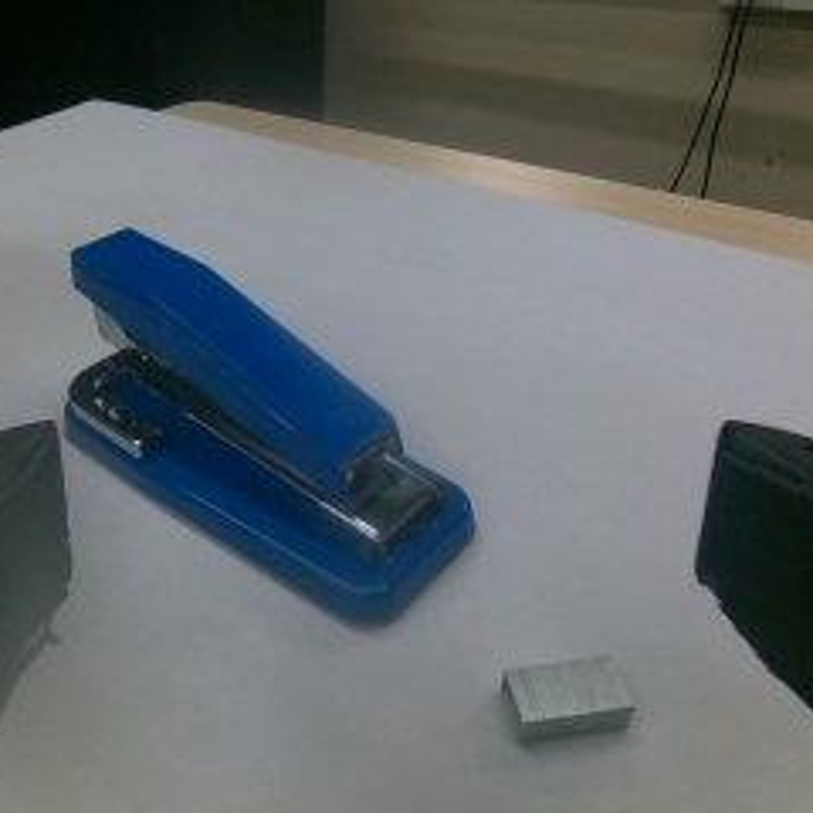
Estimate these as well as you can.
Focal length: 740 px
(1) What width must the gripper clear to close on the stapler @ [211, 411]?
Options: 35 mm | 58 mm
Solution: 58 mm
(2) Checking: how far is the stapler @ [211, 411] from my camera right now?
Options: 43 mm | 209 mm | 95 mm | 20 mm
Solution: 209 mm
